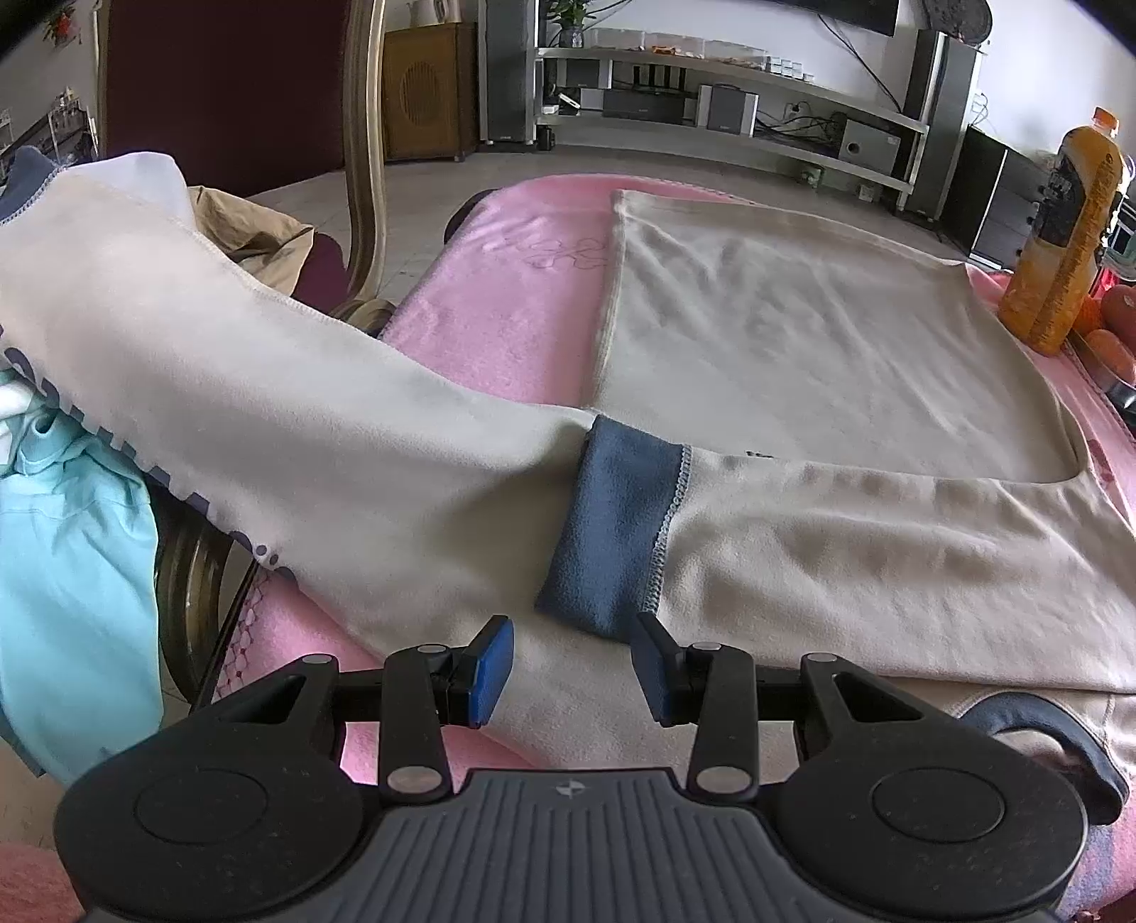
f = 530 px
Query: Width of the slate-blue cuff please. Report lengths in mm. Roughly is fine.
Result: 39
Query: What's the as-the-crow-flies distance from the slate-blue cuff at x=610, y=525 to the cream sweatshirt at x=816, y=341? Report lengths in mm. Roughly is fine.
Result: 234
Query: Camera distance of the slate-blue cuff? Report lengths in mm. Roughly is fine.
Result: 200
